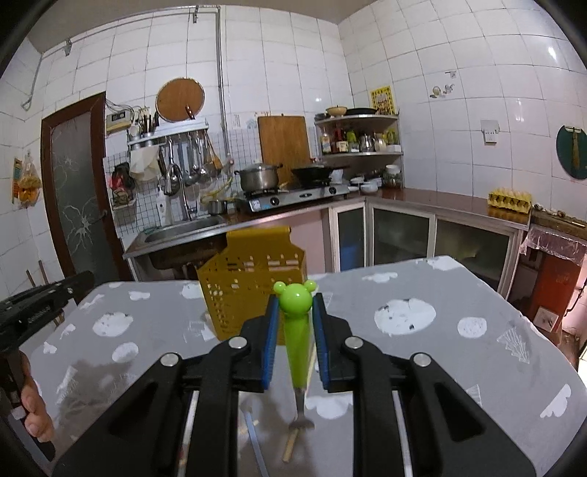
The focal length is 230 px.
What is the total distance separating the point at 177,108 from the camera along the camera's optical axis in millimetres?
1253

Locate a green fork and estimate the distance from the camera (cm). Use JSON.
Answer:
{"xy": [295, 330], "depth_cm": 11.2}

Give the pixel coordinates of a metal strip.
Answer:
[254, 436]

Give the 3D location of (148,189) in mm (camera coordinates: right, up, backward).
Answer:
(-1027, 363, -1320)

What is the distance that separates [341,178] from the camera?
1824 mm

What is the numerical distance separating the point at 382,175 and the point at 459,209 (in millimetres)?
1017

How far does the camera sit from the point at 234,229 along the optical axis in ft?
3.639

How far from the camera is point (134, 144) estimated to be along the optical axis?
111.5 centimetres

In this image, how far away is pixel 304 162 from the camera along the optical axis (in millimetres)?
1837

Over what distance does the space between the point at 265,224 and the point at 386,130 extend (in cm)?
140.8

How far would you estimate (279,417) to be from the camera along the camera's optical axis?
0.199 m

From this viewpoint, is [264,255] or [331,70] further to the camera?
[331,70]

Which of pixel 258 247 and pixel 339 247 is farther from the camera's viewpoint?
pixel 339 247

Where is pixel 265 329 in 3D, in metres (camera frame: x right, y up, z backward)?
(-0.012, -0.036, -0.086)

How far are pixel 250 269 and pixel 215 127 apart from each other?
148.3 cm

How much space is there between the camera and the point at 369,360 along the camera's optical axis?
0.208 feet

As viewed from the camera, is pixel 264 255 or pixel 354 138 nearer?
pixel 264 255

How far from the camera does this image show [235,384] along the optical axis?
0.061m

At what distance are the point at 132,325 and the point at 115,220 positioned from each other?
131.9cm
